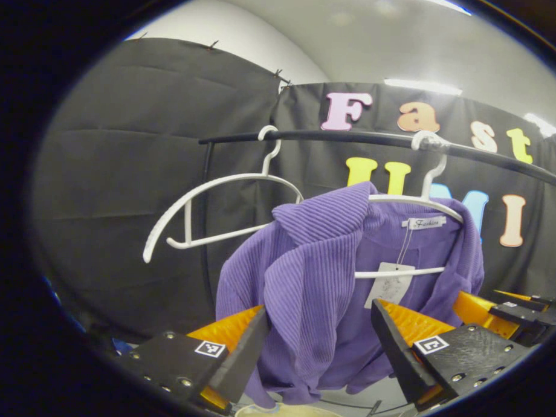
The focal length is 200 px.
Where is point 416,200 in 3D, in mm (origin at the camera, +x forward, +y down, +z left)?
(168, -9, -148)

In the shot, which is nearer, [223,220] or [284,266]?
[284,266]

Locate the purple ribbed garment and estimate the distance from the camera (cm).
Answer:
(313, 289), 14.7 cm

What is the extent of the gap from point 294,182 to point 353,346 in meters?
0.95

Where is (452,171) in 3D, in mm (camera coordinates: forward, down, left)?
(640, -215, -847)

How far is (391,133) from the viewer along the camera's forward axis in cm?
83.7

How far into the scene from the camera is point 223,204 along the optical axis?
1002mm

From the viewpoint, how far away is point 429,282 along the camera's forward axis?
0.616 ft

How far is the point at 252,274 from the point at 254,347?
0.283ft

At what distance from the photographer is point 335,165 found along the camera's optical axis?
39.06 inches

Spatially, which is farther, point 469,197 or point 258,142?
point 258,142

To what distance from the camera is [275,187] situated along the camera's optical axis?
3.603 feet

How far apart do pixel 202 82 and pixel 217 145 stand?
44.5cm

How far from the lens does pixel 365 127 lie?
914 millimetres

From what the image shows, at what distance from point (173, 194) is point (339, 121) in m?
1.00

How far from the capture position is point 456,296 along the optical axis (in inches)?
5.99

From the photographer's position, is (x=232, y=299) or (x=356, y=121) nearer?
(x=232, y=299)

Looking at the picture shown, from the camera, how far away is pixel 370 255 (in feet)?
0.64
